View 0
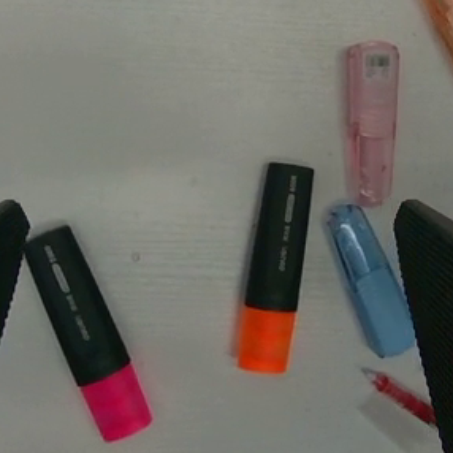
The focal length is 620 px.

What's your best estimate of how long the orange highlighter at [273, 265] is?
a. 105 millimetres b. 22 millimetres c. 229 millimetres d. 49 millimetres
a
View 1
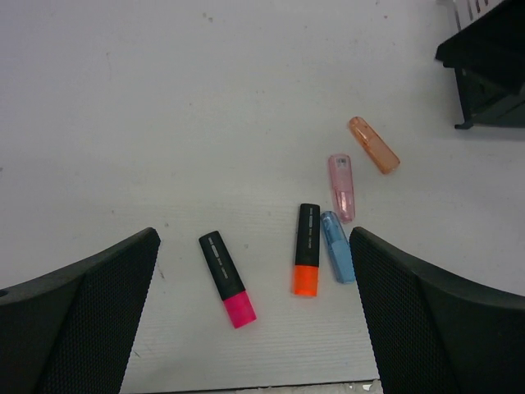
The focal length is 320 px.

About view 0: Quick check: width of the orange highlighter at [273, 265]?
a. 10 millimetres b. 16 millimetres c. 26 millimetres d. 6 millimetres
c
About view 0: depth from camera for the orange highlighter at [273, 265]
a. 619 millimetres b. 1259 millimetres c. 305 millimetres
c
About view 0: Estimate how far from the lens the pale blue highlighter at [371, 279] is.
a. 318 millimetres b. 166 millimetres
a
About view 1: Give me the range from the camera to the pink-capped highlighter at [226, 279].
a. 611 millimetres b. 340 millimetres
b
